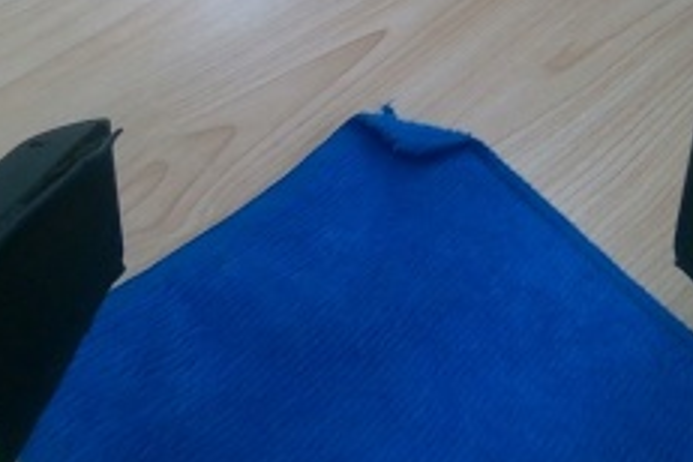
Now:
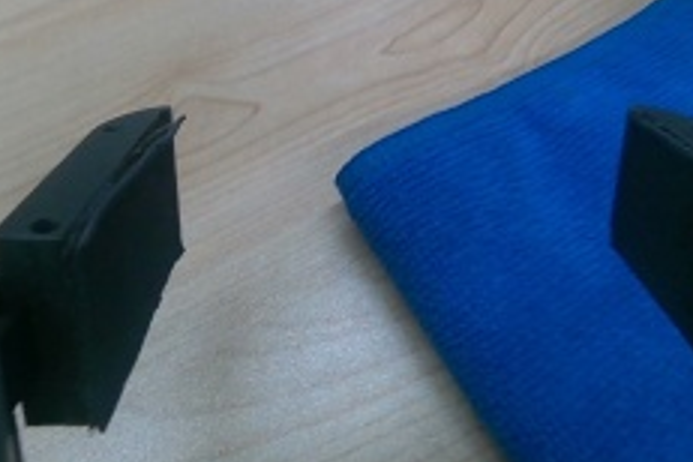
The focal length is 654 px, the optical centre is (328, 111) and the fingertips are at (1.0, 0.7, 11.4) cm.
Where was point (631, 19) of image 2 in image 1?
[291, 172]
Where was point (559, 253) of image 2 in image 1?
[193, 427]
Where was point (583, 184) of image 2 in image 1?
[228, 348]
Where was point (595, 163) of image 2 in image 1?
[239, 326]
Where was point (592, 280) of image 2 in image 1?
[233, 442]
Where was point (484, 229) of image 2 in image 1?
[107, 423]
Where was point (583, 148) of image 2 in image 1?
[228, 313]
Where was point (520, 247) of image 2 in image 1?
[146, 431]
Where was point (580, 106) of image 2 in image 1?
[231, 270]
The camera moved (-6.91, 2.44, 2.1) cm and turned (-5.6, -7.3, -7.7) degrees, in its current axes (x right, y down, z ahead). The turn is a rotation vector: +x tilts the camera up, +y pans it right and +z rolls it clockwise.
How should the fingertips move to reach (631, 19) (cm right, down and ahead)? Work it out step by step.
Match in image 1: (291, 172)
Lens distortion: small
Corrected for the turn = (291, 172) rotated by (5.6, 7.3, 7.7) degrees = (371, 108)
Shift in x = 371 - 631 = -260 px
Pixels from centre = 371 - 328 = 43 px
Depth = (focal length * move right - pixels from centre * move ahead) / shift = (654 * (-6.91) - 43 * 2.1) / (-260) = (-4519.14 - 90.3) / (-260) = -4609.44 / (-260) = 17.7 cm
Right of the camera = (x - centre x) * depth / focal length = (631 - 328) * 17.7 / 654 = 8.2 cm
Down from the camera = (y - centre y) * depth / focal length = (19 - 111) * 17.7 / 654 = -2.5 cm
Offset = (right, down, depth) - fingertips = (8.2, -2.5, 17.7) - (1.0, 0.7, 11.4) = (7.2, -3.2, 6.3) cm
Would the fingertips close on that exact spot? no
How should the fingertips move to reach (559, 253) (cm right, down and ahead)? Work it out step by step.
Match in image 1: (193, 427)
Lens distortion: small
Corrected for the turn = (193, 427) rotated by (5.6, 7.3, 7.7) degrees = (247, 332)
Shift in x = 247 - 559 = -312 px
Pixels from centre = 247 - 328 = -81 px
Depth = (focal length * move right - pixels from centre * move ahead) / shift = (654 * (-6.91) - (-81) * 2.1) / (-312) = (-4519.14 - (-170.1)) / (-312) = -4349.04 / (-312) = 13.9 cm
Right of the camera = (x - centre x) * depth / focal length = (559 - 328) * 13.9 / 654 = 4.9 cm
Down from the camera = (y - centre y) * depth / focal length = (253 - 111) * 13.9 / 654 = 3.0 cm
Offset = (right, down, depth) - fingertips = (4.9, 3.0, 13.9) - (1.0, 0.7, 11.4) = (3.9, 2.3, 2.5) cm
Would the fingertips close on that exact spot? no
